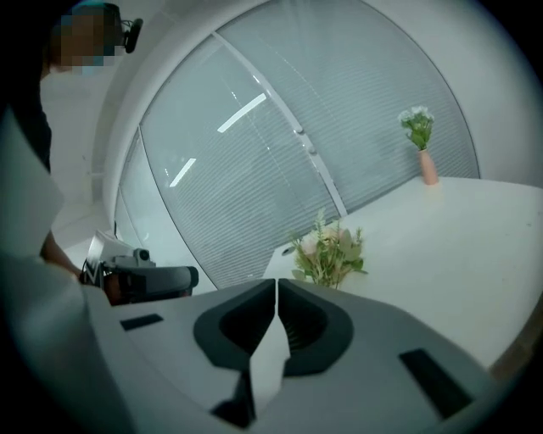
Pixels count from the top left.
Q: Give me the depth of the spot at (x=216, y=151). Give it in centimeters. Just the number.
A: 67.9
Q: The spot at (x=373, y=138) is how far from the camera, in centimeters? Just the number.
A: 44.8
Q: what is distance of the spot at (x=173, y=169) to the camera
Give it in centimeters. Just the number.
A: 81.3
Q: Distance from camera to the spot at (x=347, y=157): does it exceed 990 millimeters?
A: No
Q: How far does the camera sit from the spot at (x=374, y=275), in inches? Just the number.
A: 8.6
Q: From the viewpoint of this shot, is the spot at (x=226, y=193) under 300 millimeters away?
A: No
